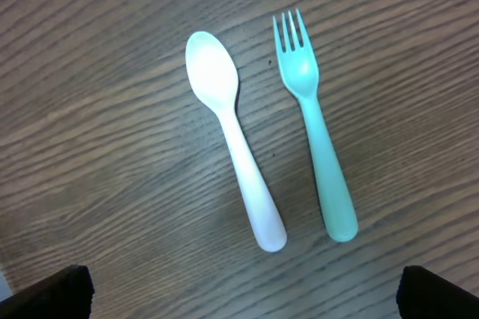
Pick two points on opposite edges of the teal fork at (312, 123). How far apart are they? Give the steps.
Actual size ≈ 16.3 cm
Edges: (284, 13), (342, 241)
Size in the image = √((342 - 284)² + (241 - 13)²) = 235 px
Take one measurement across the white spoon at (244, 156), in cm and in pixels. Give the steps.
Actual size ≈ 16.0 cm
Edges: (195, 32), (281, 248)
Size in the image = √((281 - 195)² + (248 - 32)²) = 232 px
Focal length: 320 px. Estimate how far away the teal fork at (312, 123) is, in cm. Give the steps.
Depth = focal length × actual size / size in the image = 320 × 16.3 / 235 = 22.2 cm
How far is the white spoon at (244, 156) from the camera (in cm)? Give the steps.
Depth = focal length × actual size / size in the image = 320 × 16.0 / 232 = 22.1 cm
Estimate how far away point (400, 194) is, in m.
0.23
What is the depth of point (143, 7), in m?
0.23
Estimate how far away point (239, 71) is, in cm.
22.6
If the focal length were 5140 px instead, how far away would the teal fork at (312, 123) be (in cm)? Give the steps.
Depth = focal length × actual size / size in the image = 5140 × 16.3 / 235 = 356.5 cm
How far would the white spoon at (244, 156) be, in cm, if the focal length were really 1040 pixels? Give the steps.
Depth = focal length × actual size / size in the image = 1040 × 16.0 / 232 = 71.7 cm
